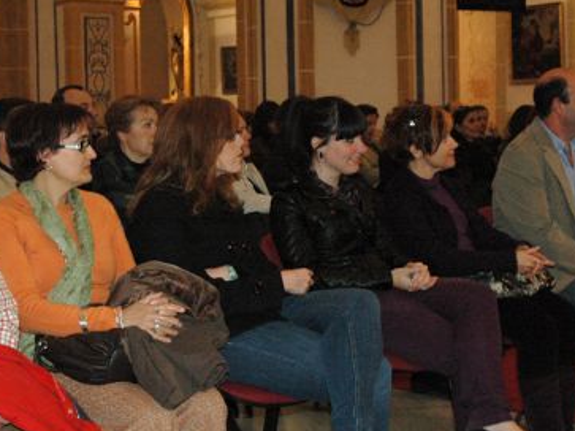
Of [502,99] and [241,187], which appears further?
[502,99]

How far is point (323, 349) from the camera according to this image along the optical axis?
359cm

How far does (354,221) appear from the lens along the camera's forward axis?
398 cm

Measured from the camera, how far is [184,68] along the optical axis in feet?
61.2

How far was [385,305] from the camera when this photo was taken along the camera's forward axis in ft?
13.0

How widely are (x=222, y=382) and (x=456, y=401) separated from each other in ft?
2.67

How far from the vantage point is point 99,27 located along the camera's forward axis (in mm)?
12797

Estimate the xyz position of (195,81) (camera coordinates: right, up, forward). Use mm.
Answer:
(-1473, 2150, 18547)

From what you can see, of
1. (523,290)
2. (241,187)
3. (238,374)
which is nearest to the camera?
(238,374)

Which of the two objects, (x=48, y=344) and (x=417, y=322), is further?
(x=417, y=322)

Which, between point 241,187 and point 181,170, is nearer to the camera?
point 181,170

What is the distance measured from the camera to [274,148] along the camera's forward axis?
273 inches

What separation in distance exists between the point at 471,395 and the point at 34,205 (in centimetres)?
150

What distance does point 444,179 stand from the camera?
4.51 meters

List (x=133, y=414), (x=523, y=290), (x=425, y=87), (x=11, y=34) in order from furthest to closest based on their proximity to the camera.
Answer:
(x=11, y=34)
(x=425, y=87)
(x=523, y=290)
(x=133, y=414)

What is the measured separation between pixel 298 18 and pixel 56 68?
393 cm

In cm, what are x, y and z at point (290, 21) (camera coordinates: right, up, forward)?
(3, 170, 1014)

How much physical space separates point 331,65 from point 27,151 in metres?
7.06

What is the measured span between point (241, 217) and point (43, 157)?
0.73m

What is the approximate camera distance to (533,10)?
1376 cm

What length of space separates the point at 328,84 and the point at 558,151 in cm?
565

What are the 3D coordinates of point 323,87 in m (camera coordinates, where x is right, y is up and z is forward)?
(0.32, 1.13, 10.27)

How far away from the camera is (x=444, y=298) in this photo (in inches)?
156
